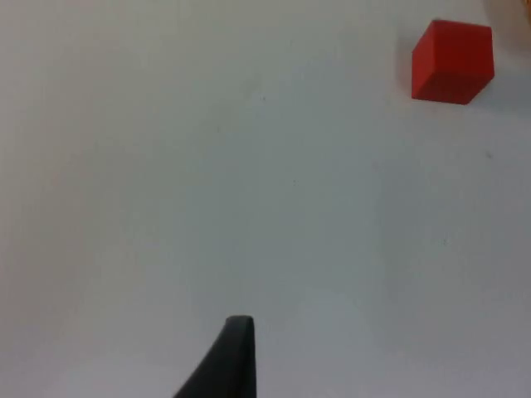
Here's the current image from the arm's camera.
### With the gripper opened to 1 in, will the red cube seen at (452, 62) fit between the fingers? (yes/no)
No

### i need the depth for the red cube seen at (452, 62)
I need it in inches. Tell me briefly.
The red cube seen at (452, 62) lies at roughly 16 in from the camera.

